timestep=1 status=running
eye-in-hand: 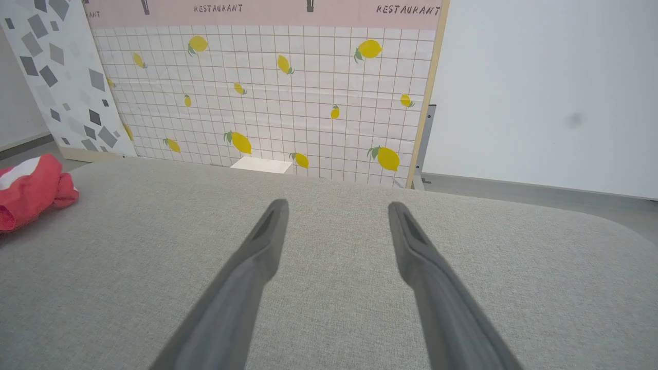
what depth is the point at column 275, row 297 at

About 245 millimeters

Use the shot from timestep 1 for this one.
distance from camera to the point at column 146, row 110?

About 1081 millimeters

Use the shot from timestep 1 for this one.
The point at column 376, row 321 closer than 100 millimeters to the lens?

No

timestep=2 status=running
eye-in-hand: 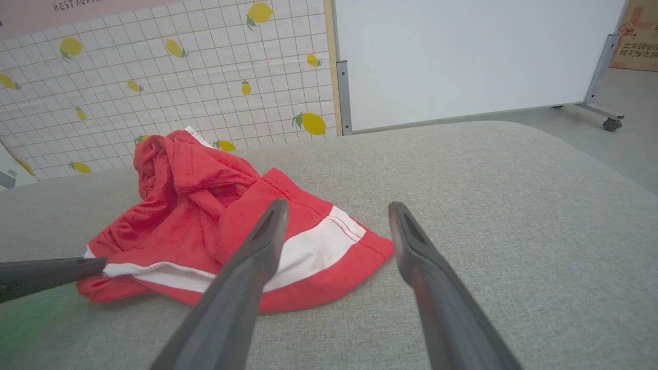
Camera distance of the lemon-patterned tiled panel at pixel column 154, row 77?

About 819 millimeters

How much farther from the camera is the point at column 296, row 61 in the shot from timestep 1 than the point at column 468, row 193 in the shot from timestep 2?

584 millimeters

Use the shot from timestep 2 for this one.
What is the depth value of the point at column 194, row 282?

About 190 millimeters

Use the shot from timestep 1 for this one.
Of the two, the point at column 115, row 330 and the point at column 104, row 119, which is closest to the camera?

The point at column 115, row 330

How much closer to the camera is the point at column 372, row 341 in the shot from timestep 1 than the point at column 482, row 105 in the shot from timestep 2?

908 millimeters

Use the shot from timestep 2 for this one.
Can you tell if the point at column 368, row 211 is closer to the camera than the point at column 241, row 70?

Yes

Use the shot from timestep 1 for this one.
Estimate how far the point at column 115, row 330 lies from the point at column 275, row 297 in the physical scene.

About 141 millimeters

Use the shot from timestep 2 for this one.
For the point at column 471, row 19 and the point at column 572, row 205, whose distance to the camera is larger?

The point at column 471, row 19

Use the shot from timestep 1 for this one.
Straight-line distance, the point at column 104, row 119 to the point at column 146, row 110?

About 273 millimeters

